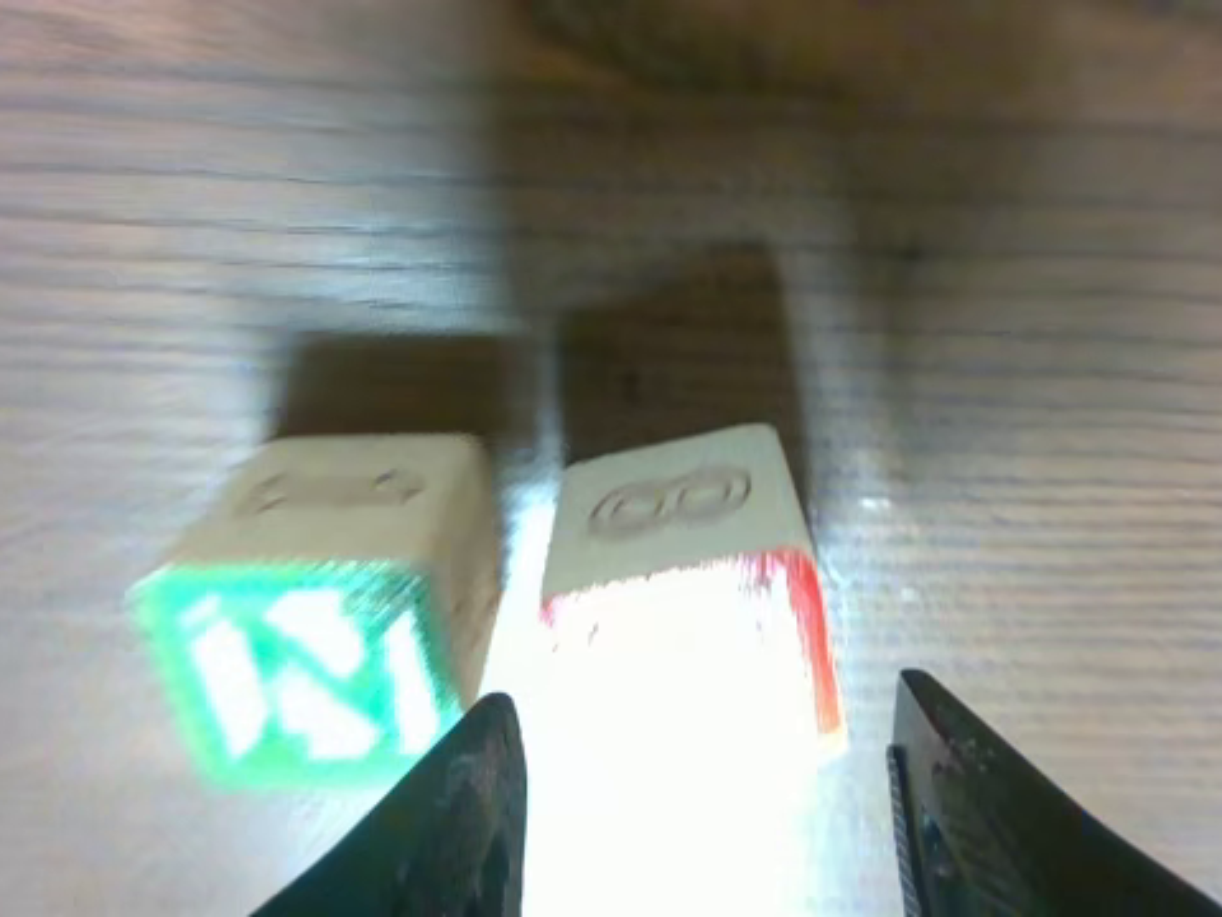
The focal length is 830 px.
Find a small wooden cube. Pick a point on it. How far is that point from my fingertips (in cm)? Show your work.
Where the fingertips would meet: pixel (684, 758), depth ≈ 9.5 cm
Small wooden cube: pixel (319, 597), depth ≈ 8.4 cm
Forward = object depth − fingertip depth = 8.4 − 9.5 = -1.1 cm
Right of the fingertips ≈ -3.7 cm
Down from the fingertips ≈ -2.0 cm
Distance = √(forward² + right² + down²) = √((-1.1)² + (-3.7)² + (-2.0)²) = 4.3 cm
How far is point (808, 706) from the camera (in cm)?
8.6
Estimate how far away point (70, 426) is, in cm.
10.7
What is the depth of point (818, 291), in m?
0.103
